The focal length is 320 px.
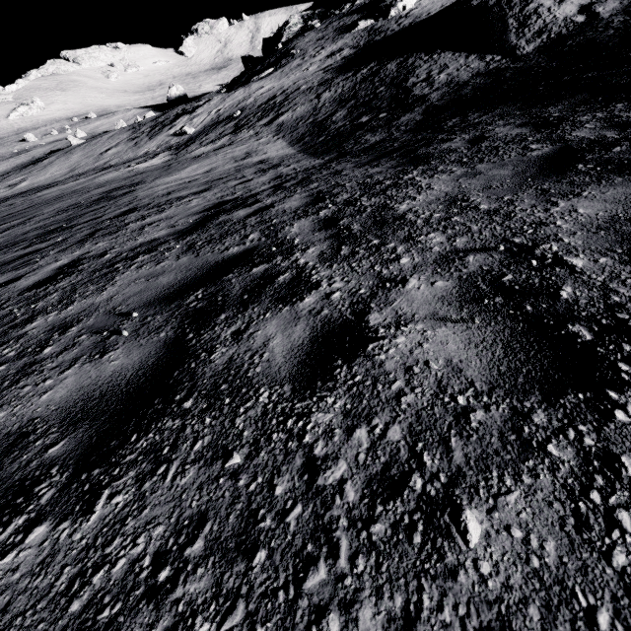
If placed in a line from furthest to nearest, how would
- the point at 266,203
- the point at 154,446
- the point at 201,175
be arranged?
the point at 201,175 > the point at 266,203 > the point at 154,446

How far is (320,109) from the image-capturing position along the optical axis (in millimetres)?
17109

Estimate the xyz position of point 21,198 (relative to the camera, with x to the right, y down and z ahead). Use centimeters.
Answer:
(-1695, -673, 1817)

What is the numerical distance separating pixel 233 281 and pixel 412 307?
173cm

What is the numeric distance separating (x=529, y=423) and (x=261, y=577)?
1.05 m

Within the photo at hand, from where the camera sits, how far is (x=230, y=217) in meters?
5.45

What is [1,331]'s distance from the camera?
326 centimetres

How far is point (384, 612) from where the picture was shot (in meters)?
0.83

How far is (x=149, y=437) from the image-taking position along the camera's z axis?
156cm

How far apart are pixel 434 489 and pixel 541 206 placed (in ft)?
9.03

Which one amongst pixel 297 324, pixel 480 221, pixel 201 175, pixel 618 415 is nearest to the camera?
pixel 618 415

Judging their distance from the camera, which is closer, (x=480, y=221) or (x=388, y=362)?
(x=388, y=362)

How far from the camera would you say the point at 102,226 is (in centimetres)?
719

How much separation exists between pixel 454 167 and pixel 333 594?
5.13 meters

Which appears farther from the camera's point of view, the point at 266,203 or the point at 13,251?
the point at 13,251

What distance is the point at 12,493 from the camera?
1470 millimetres

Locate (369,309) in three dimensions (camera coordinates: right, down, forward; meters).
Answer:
(0.35, -0.04, 2.04)

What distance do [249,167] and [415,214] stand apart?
385 inches

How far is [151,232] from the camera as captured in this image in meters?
5.86

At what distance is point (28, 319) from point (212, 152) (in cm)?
1559

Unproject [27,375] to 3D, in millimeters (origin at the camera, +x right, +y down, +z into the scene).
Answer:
(-2171, 449, 2375)

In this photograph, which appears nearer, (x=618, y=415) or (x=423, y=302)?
(x=618, y=415)

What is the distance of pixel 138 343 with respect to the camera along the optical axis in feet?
7.83
